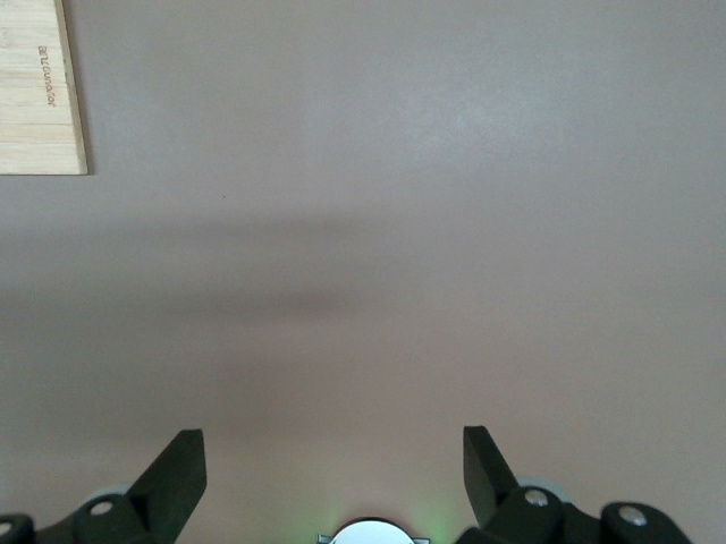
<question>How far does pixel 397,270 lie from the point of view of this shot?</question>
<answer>60.2 cm.</answer>
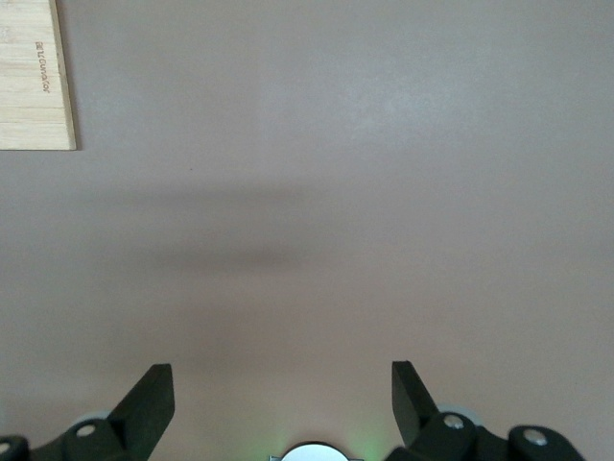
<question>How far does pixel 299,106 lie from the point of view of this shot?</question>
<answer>55.9 cm.</answer>
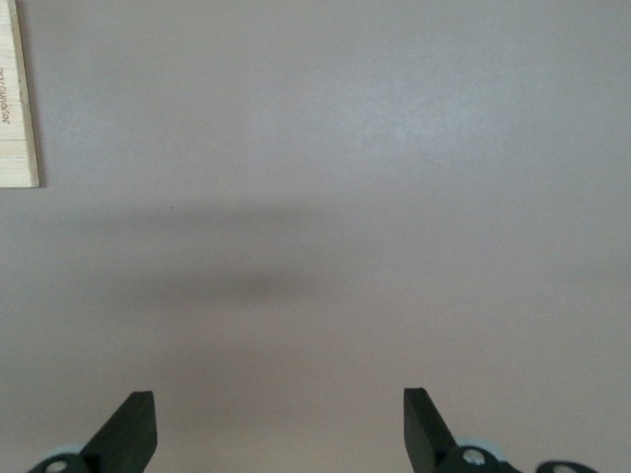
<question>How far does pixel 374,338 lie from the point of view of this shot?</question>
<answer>59.7 cm.</answer>
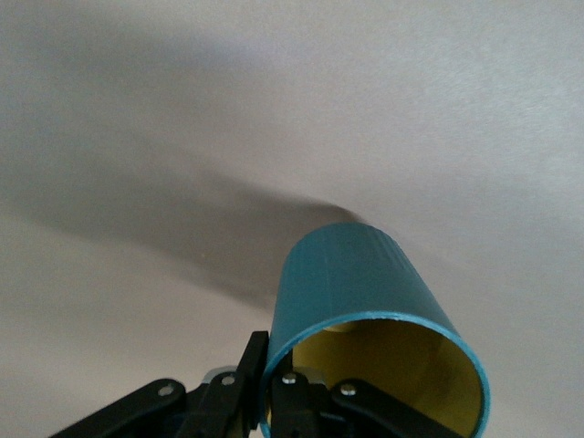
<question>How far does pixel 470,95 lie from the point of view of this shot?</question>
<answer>19.5 cm.</answer>
